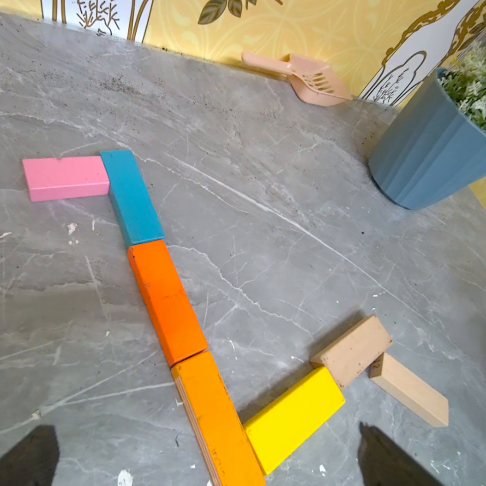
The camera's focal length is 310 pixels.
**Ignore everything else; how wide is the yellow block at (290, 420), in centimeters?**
3.3 cm.

